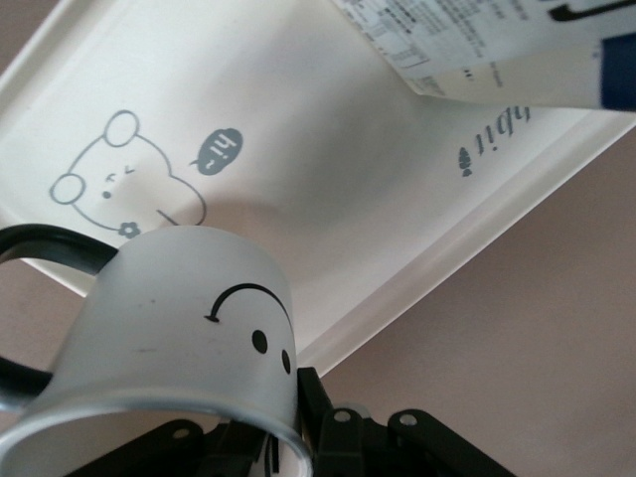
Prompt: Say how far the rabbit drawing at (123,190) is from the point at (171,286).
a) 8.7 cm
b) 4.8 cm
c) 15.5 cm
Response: a)

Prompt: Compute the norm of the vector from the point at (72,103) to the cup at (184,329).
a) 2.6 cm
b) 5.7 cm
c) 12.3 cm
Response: c)

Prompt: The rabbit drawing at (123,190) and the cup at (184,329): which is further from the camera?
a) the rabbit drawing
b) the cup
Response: a)

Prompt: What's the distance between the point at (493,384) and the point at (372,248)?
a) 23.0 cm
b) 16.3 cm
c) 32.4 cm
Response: b)

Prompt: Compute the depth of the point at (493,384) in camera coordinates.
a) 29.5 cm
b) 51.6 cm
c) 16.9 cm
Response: a)

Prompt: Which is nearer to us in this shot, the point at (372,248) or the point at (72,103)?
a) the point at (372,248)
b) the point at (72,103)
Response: b)

